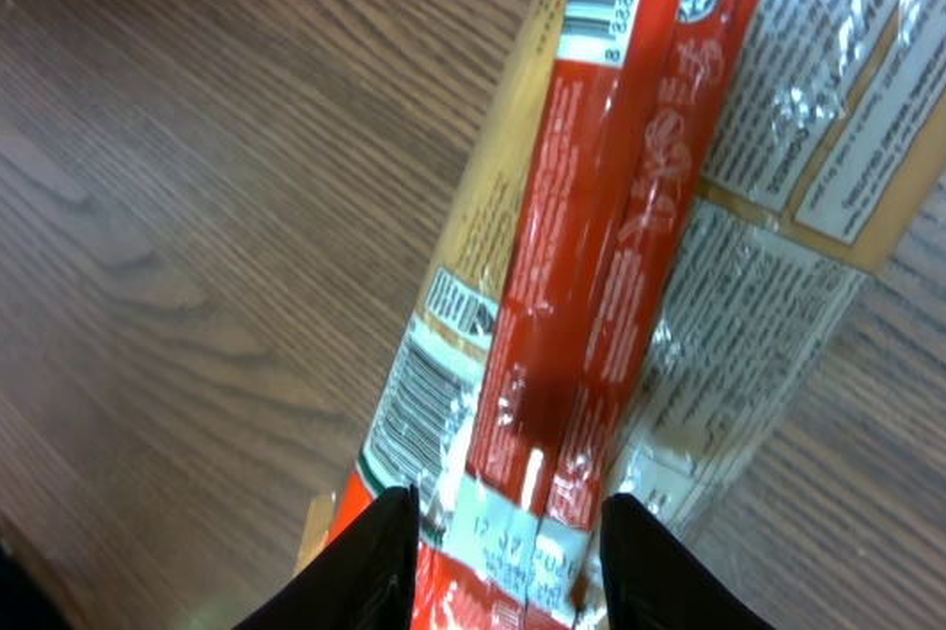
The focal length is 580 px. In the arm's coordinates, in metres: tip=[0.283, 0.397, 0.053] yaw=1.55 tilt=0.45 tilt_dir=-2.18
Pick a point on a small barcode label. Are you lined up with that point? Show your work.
Small barcode label: at (599, 18)
Spot straight below the gripper: (544, 472)
Error right in the image ≈ 0.008 m
Error up in the image ≈ 0.080 m
Image right, in the arm's axes = (cos(yaw), sin(yaw)) = (cos(1.55), sin(1.55)) = (0.021, 1.000)
Image up, in the arm's axes = (-sin(yaw), cos(yaw)) = (-1.000, 0.021)
Move = error right × image right + error up × image up = 0.008 × (0.021, 1.000) + 0.080 × (-1.000, 0.021) = (-0.080, 0.010) m
Target = tip + move = (0.283, 0.397) + (-0.080, 0.010) = (0.203, 0.407) m
Length of the move = √((-0.080)² + 0.010²) = 0.081 m
Lined up (within 0.02 m)? 0.081 ≥ 0.02, so no
